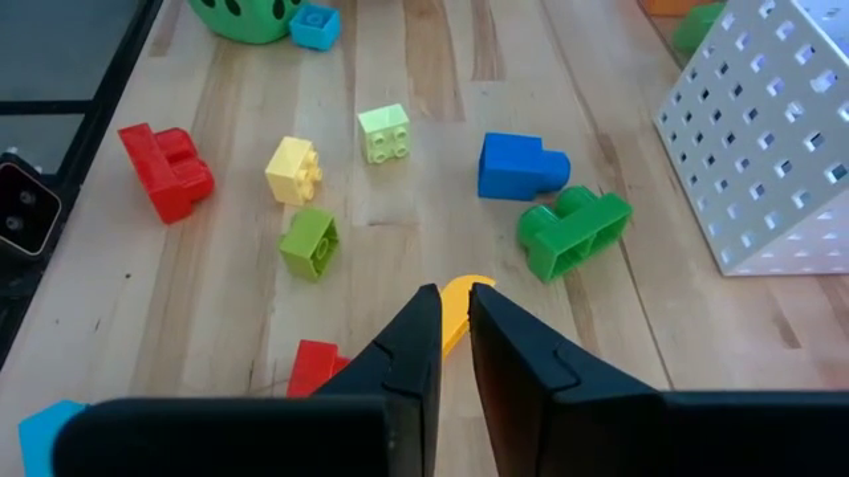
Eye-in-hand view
For someone facing the lens head-on, which arm, right or left, could reach the red brick located at (166, 170) without crossing their body?
1. left
2. right
2. right
With x counting up from the image's left edge, would assigning the red brick located at (166, 170)'s x to the green brick located at (573, 228) by mistake give an x that is too large or too small?
1. too small
2. too large
1. too small
